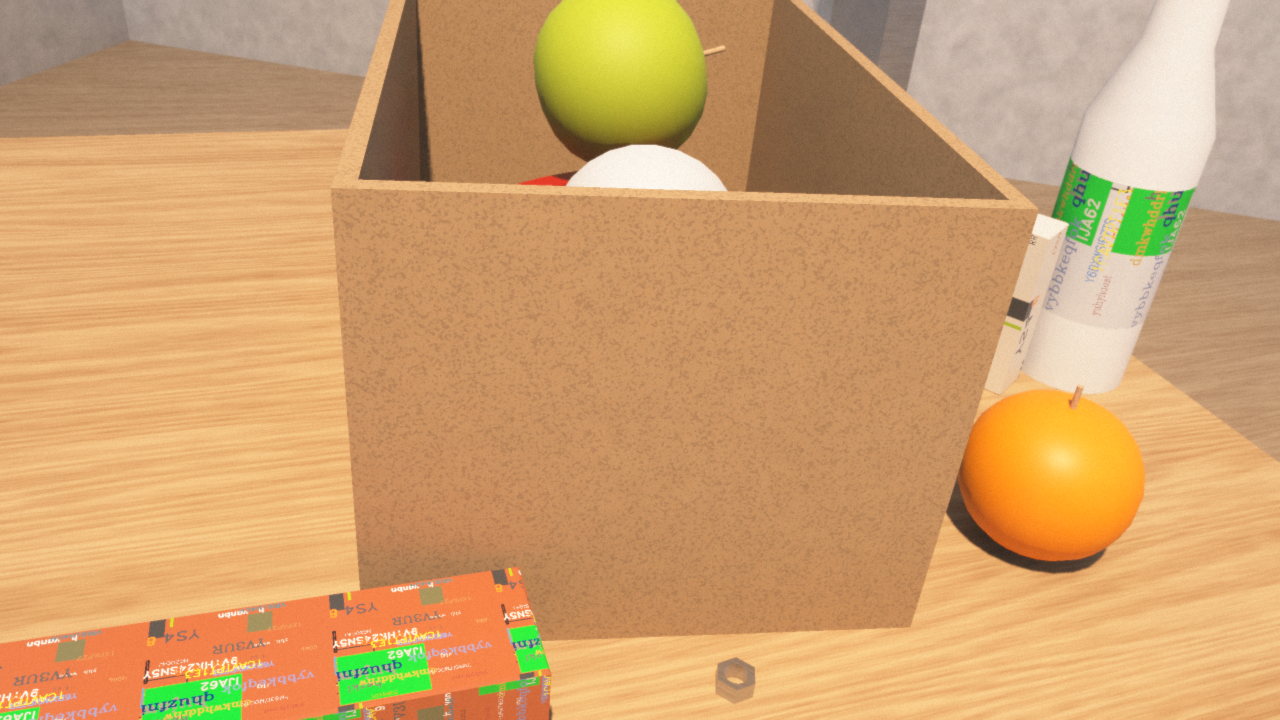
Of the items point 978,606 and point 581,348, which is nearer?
point 581,348

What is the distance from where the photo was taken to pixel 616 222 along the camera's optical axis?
28.6 centimetres

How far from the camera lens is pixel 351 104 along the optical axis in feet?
11.469

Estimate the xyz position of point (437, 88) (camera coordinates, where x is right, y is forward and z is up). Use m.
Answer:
(-0.108, 0.553, 0.145)

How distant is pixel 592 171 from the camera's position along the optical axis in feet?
1.100

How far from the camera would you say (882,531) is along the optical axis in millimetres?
361

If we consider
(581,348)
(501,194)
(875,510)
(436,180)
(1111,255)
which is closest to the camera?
(501,194)

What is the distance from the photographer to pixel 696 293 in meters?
0.301

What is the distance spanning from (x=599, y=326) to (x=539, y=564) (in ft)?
0.307

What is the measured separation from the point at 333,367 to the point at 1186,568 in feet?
1.298

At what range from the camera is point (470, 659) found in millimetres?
307

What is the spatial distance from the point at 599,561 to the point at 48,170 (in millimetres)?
534

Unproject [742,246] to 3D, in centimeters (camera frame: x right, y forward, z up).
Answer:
(2.9, 29.5, 3.2)

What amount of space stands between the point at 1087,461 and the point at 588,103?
0.241 meters

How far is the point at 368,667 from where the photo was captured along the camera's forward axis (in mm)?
301

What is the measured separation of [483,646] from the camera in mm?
312

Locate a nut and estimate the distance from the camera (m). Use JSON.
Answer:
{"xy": [738, 672], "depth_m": 0.359}

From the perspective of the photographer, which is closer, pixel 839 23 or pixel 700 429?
pixel 700 429
